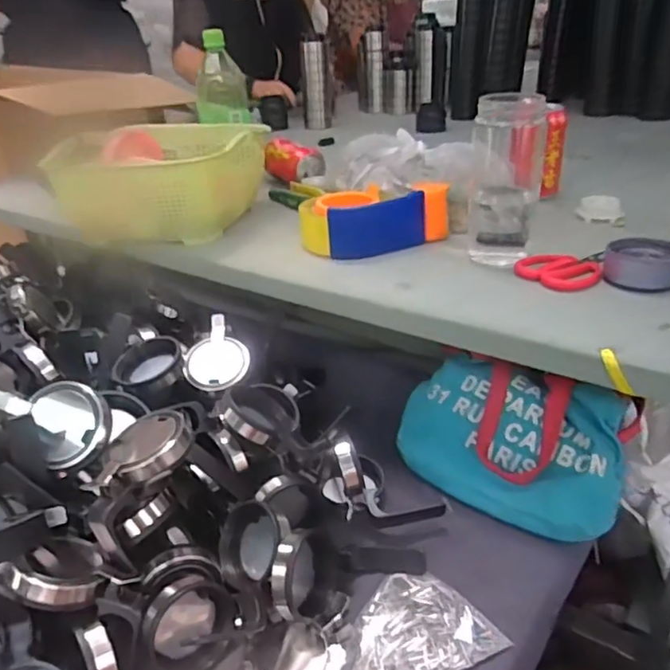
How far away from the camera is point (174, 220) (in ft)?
2.397

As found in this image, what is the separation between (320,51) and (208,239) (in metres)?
0.728

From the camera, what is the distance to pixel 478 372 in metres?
0.629

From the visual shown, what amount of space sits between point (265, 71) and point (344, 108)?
27.9 centimetres

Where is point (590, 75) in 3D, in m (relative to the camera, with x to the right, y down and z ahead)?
(0.521, -0.527, 1.276)

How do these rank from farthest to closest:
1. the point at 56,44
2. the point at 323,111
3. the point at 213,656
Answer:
the point at 56,44 > the point at 323,111 > the point at 213,656

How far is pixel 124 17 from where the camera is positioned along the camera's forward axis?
1.651 metres

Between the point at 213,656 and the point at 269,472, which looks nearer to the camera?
the point at 213,656

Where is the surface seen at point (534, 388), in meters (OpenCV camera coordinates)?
(0.198, 0.053, 0.605)

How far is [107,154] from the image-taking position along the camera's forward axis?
2.693ft

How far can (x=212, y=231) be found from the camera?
2.483 ft

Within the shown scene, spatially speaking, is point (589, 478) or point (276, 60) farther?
point (276, 60)

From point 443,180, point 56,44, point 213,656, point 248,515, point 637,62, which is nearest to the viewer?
point 213,656

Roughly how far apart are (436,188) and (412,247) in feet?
0.243

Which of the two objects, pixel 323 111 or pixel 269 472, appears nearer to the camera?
pixel 269 472

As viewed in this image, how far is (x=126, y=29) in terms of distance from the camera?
5.423 feet

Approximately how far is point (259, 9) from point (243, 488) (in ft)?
4.908

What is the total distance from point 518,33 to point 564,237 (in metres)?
0.773

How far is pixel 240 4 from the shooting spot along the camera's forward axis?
165.9cm

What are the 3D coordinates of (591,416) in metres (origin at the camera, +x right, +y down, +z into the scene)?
(0.235, 0.075, 0.558)

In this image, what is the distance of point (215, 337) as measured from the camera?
67.2 cm

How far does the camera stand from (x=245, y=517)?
530mm

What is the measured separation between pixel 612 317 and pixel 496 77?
2.939 feet
